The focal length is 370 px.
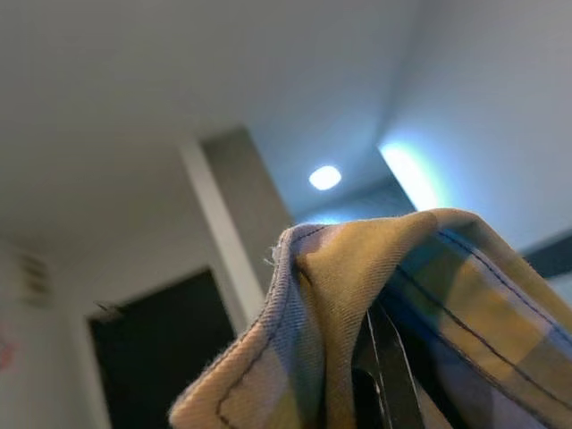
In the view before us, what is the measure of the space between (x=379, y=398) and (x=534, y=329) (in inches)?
1.73

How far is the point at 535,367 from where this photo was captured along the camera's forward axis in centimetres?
8.4

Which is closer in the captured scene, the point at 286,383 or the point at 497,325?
the point at 286,383

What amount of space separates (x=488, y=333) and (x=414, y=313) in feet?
0.06

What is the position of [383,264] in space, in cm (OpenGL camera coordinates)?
(2.1, -1.1, -7.9)

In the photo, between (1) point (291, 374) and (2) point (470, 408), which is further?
(2) point (470, 408)

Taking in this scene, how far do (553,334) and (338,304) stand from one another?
5.4 centimetres

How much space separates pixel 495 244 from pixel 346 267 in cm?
4.3

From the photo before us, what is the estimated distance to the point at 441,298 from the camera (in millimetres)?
91

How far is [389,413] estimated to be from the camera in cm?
6.6

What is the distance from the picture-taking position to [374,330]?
79mm

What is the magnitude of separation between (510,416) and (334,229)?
0.191 ft

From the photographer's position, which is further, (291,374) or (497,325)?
(497,325)

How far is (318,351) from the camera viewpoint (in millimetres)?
73

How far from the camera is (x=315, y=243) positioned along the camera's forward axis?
9.3 centimetres

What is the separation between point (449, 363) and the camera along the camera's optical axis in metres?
0.09

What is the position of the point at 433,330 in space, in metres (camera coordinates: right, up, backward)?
(0.037, -0.030, -0.092)

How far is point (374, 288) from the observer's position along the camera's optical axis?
0.249ft

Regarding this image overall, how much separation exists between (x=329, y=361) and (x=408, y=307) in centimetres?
3.2

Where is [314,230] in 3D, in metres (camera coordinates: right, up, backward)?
(0.007, -0.005, -0.097)

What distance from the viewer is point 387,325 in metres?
0.08
